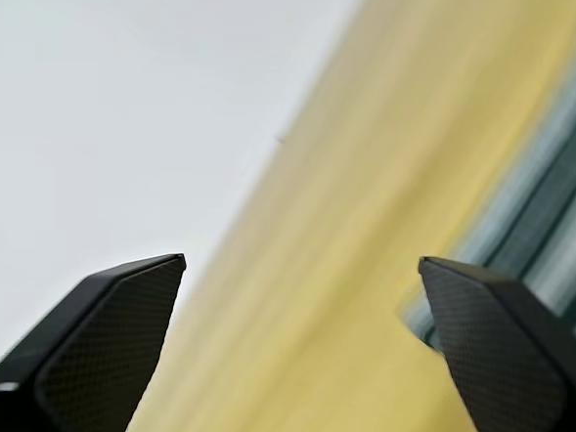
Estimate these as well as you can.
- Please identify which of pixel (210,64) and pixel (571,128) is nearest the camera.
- Pixel (571,128)
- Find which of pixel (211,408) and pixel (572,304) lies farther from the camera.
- Pixel (211,408)
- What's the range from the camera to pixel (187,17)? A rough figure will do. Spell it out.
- Sixty centimetres
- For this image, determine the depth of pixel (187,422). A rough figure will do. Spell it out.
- Thirty-six centimetres
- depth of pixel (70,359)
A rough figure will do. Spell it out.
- Five centimetres
